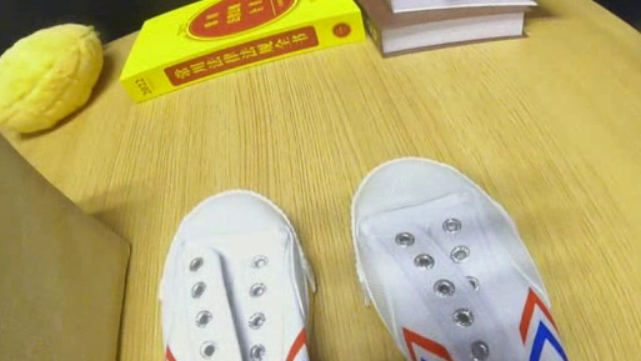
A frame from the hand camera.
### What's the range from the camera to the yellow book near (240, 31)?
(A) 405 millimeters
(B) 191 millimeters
A

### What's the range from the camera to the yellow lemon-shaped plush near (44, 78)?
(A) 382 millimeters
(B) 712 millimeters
A

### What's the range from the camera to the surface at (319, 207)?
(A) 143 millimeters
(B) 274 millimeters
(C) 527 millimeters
B

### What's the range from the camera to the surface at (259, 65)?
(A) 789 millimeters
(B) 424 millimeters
B

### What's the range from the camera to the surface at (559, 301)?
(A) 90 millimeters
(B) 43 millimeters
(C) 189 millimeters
C

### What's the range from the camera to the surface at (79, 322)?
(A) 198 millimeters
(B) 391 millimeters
A

